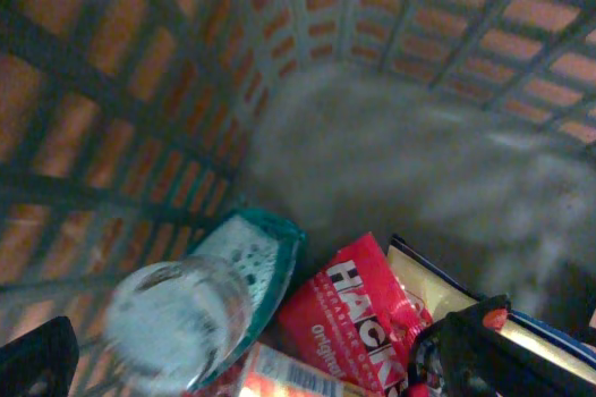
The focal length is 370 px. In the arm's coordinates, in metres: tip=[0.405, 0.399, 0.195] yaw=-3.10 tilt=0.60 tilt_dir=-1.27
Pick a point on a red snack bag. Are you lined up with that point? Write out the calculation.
Red snack bag: at (341, 300)
Where the gripper would land if lowered vertically: (302, 280)
Offset right in the picture ~ 0.028 m
Offset up in the picture ~ -0.008 m
Picture right, in the arm's axes = (cos(yaw), sin(yaw)) = (cos(-3.10), sin(-3.10)) = (-0.999, -0.042)
Picture up, in the arm's axes = (-sin(yaw), cos(yaw)) = (0.042, -0.999)
Move = offset right * picture right + offset up * picture up = 0.028 * (-0.999, -0.042) + (-0.008) * (0.042, -0.999) = (-0.028, 0.007) m
Target = tip + move = (0.405, 0.399) + (-0.028, 0.007) = (0.377, 0.406) m
Distance to move = sqrt((-0.028)**2 + 0.007**2) = 0.029 m
Lined up (within 0.02 m)? 0.029 >= 0.02, so no
